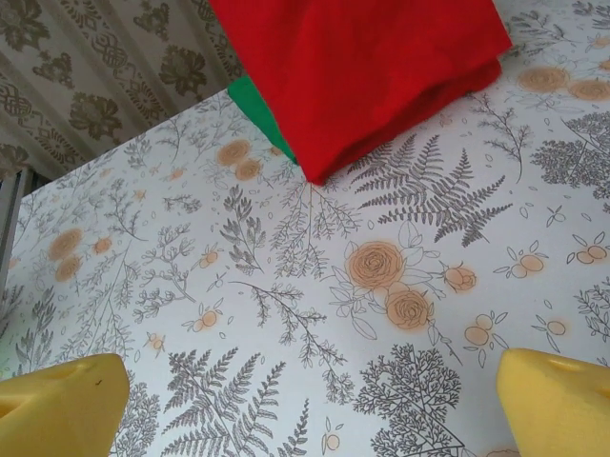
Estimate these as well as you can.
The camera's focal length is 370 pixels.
Operator: if the hand moves 10 centimeters straight ahead, does it still fall short of the red cloth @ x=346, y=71
Options: Yes | No
Robot: Yes
Operator: Aligning with the red cloth. Lateral correction? Vertical correction?
Options: left by 3.2 centimeters, up by 6.0 centimeters | right by 3.2 centimeters, up by 6.0 centimeters | right by 3.2 centimeters, down by 6.0 centimeters | left by 3.2 centimeters, down by 6.0 centimeters
Robot: right by 3.2 centimeters, up by 6.0 centimeters
